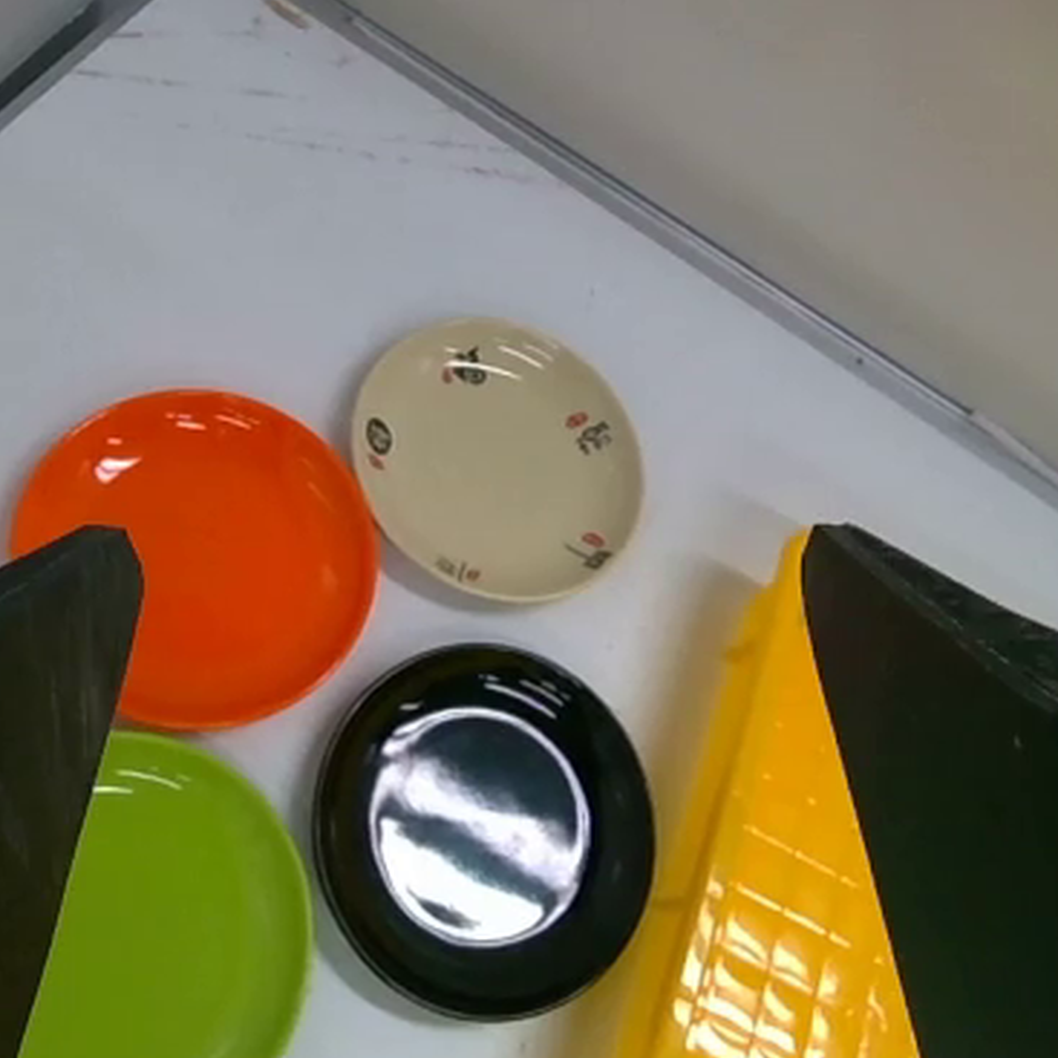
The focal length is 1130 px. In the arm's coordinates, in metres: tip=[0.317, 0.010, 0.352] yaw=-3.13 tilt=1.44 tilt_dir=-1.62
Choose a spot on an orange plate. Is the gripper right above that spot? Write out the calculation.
Orange plate: pixel (249, 523)
Spot straight below the gripper: (169, 899)
Error right in the image ~ 0.013 m
Error up in the image ~ 0.155 m
Image right, in the arm's axes = (cos(yaw), sin(yaw)) = (cos(-3.13), sin(-3.13)) = (-1.000, -0.012)
Image up, in the arm's axes = (-sin(yaw), cos(yaw)) = (0.012, -1.000)
Move = error right * image right + error up * image up = 0.013 * (-1.000, -0.012) + 0.155 * (0.012, -1.000) = (-0.011, -0.155) m
New position = tip + move = (0.317, 0.010) + (-0.011, -0.155) = (0.306, -0.145) m
Distance to move = sqrt((-0.011)**2 + (-0.155)**2) = 0.155 m
Lined up (within 0.02 m)? 0.155 >= 0.02, so no
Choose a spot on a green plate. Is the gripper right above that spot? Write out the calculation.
Green plate: pixel (177, 964)
Spot straight below the gripper: (169, 899)
Error right in the image ~ 0.006 m
Error up in the image ~ -0.022 m
Image right, in the arm's axes = (cos(yaw), sin(yaw)) = (cos(-3.13), sin(-3.13)) = (-1.000, -0.012)
Image up, in the arm's axes = (-sin(yaw), cos(yaw)) = (0.012, -1.000)
Move = error right * image right + error up * image up = 0.006 * (-1.000, -0.012) + (-0.022) * (0.012, -1.000) = (-0.006, 0.022) m
New position = tip + move = (0.317, 0.010) + (-0.006, 0.022) = (0.311, 0.032) m
Distance to move = sqrt((-0.006)**2 + 0.022**2) = 0.023 m
Lined up (within 0.02 m)? 0.023 >= 0.02, so no
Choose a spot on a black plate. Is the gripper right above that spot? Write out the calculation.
Black plate: pixel (485, 820)
Spot straight below the gripper: (169, 899)
Error right in the image ~ 0.125 m
Error up in the image ~ 0.038 m
Image right, in the arm's axes = (cos(yaw), sin(yaw)) = (cos(-3.13), sin(-3.13)) = (-1.000, -0.012)
Image up, in the arm's axes = (-sin(yaw), cos(yaw)) = (0.012, -1.000)
Move = error right * image right + error up * image up = 0.125 * (-1.000, -0.012) + 0.038 * (0.012, -1.000) = (-0.125, -0.040) m
New position = tip + move = (0.317, 0.010) + (-0.125, -0.040) = (0.192, -0.030) m
Distance to move = sqrt((-0.125)**2 + (-0.040)**2) = 0.131 m
Lined up (within 0.02 m)? 0.131 >= 0.02, so no
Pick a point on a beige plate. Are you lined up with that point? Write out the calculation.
Beige plate: pixel (497, 459)
Spot straight below the gripper: (169, 899)
Error right in the image ~ 0.128 m
Error up in the image ~ 0.210 m
Image right, in the arm's axes = (cos(yaw), sin(yaw)) = (cos(-3.13), sin(-3.13)) = (-1.000, -0.012)
Image up, in the arm's axes = (-sin(yaw), cos(yaw)) = (0.012, -1.000)
Move = error right * image right + error up * image up = 0.128 * (-1.000, -0.012) + 0.210 * (0.012, -1.000) = (-0.125, -0.212) m
New position = tip + move = (0.317, 0.010) + (-0.125, -0.212) = (0.192, -0.202) m
Distance to move = sqrt((-0.125)**2 + (-0.212)**2) = 0.246 m
Lined up (within 0.02 m)? 0.246 >= 0.02, so no
